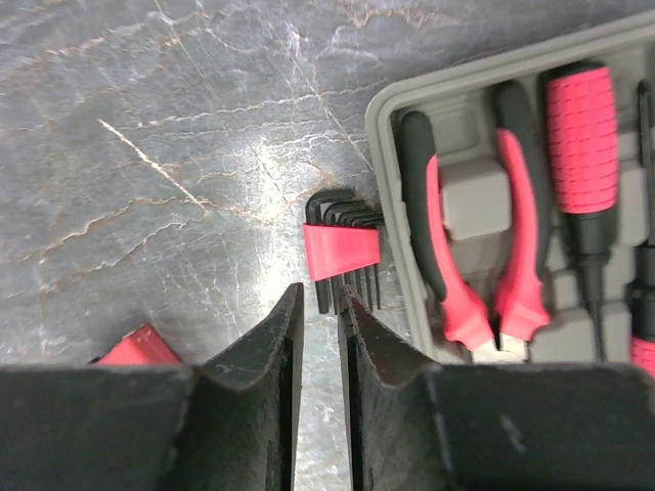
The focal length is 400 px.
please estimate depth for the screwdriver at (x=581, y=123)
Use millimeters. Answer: The screwdriver at (x=581, y=123) has a depth from the camera of 148 millimeters.
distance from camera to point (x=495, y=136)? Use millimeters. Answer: The estimated depth of point (x=495, y=136) from the camera is 168 millimeters.
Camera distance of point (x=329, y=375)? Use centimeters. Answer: The z-distance from the camera to point (x=329, y=375) is 21.9 centimeters.
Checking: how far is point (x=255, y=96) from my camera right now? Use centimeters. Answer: The distance between the lens and point (x=255, y=96) is 18.2 centimeters.
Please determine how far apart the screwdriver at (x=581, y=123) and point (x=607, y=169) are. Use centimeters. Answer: The straight-line distance between the screwdriver at (x=581, y=123) and point (x=607, y=169) is 2.1 centimeters.
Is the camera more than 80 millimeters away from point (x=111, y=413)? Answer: nope
